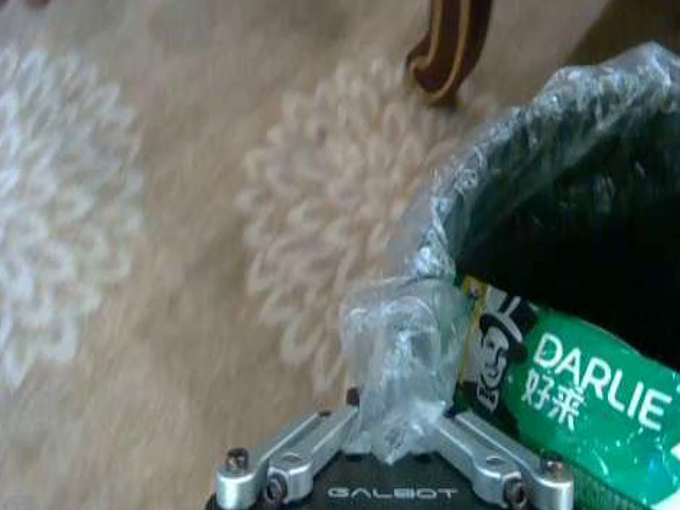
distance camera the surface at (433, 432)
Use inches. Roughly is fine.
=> 6 inches
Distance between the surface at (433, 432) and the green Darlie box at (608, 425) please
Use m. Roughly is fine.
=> 0.08 metres
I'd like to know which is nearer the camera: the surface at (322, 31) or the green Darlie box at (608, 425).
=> The green Darlie box at (608, 425)
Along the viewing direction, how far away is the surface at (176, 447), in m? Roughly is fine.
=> 0.55 metres
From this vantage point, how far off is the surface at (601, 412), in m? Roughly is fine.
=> 0.19 metres
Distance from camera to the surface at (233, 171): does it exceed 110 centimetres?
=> No
